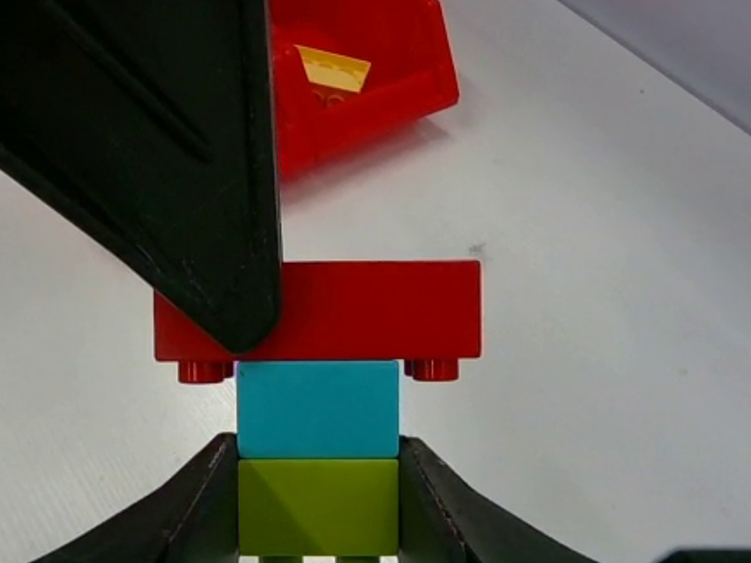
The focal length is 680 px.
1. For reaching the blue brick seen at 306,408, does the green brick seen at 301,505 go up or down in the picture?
up
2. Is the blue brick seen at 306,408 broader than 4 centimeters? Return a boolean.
False
